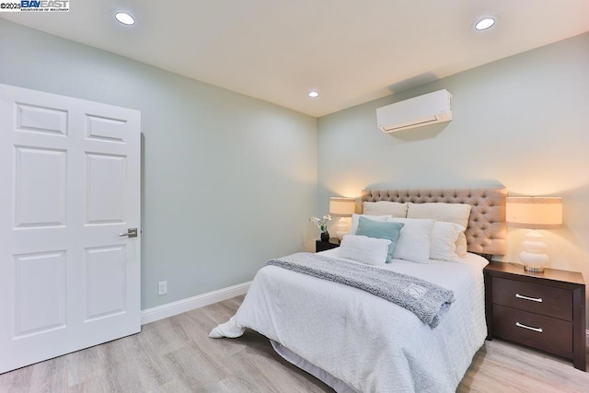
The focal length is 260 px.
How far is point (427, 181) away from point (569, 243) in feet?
4.28

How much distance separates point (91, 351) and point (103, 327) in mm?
179

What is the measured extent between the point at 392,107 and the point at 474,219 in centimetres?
155

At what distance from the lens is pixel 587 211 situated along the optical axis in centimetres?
216

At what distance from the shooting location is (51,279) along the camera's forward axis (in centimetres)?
204

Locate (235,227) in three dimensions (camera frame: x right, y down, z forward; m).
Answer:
(-0.76, 0.40, 3.33)

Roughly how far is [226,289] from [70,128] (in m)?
2.28

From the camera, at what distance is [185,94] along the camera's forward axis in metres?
2.90

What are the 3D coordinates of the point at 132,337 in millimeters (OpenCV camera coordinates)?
(-1472, 1276, 2342)

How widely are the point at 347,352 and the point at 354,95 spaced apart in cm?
299

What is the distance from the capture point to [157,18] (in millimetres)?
1965

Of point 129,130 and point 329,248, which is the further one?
point 329,248

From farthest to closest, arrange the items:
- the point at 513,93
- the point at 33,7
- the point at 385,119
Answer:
the point at 385,119, the point at 513,93, the point at 33,7

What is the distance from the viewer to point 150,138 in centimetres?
265

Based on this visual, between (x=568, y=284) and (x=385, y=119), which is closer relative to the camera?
(x=568, y=284)

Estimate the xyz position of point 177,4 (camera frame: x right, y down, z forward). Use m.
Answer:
(-0.83, -1.35, 1.82)

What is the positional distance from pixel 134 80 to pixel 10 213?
5.01 ft

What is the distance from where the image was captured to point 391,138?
342 centimetres

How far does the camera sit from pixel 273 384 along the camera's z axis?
69.6 inches

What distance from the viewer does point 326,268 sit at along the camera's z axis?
2.11 meters

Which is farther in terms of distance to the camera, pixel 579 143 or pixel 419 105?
pixel 419 105

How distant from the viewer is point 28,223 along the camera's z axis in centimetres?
196

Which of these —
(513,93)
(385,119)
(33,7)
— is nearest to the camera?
(33,7)
